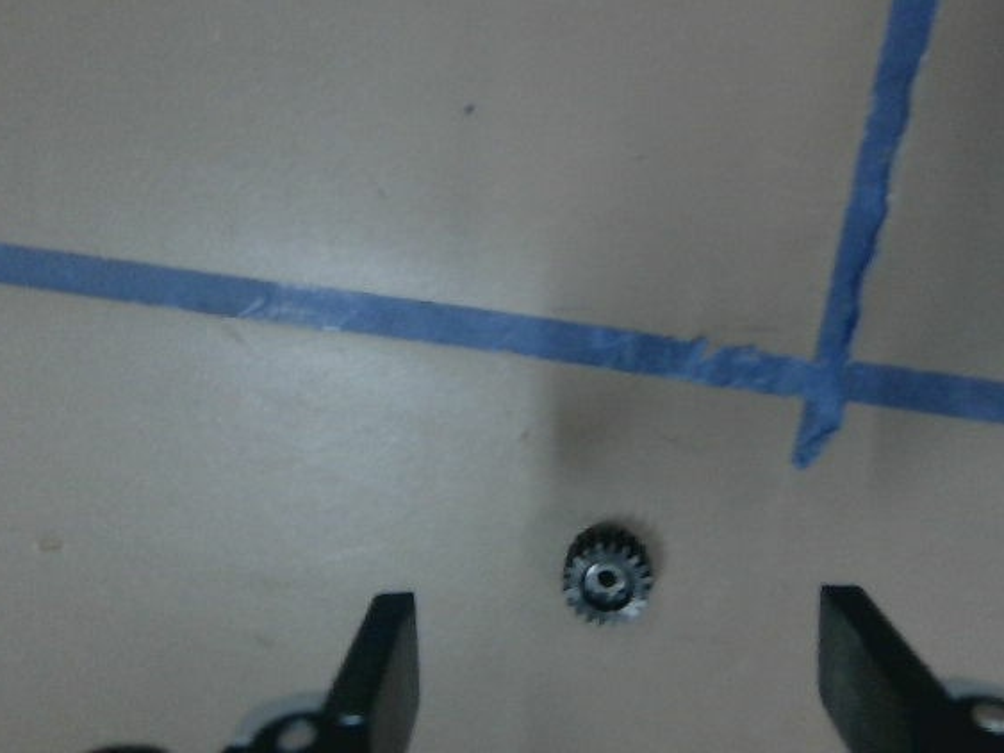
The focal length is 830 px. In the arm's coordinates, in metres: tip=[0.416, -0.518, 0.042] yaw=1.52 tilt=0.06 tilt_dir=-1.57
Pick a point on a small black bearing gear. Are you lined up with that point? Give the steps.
Small black bearing gear: pixel (607, 561)
Where the gripper would land: (612, 542)
Error right in the picture ≈ -0.001 m
Error up in the picture ≈ -0.004 m
Picture right, in the arm's axes = (cos(yaw), sin(yaw)) = (cos(1.52), sin(1.52)) = (0.051, 0.999)
Picture up, in the arm's axes = (-sin(yaw), cos(yaw)) = (-0.999, 0.051)
Move = error right × picture right + error up × picture up = -0.001 × (0.051, 0.999) + (-0.004) × (-0.999, 0.051) = (0.004, -0.001) m
Target = tip + move = (0.416, -0.518) + (0.004, -0.001) = (0.420, -0.519) m
Distance to move = √(0.004² + (-0.001)²) = 0.004 m
Lined up (within 0.02 m)? 0.004 < 0.02, so yes
